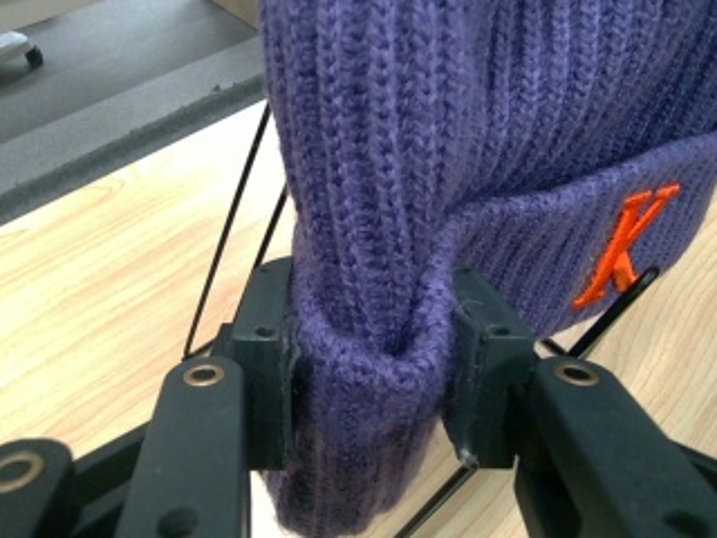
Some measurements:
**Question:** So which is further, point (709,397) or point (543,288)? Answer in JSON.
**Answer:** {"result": "point (709,397)"}

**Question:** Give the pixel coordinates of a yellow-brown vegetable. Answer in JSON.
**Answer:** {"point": null}

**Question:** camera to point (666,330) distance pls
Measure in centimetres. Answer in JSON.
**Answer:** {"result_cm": 33.9}

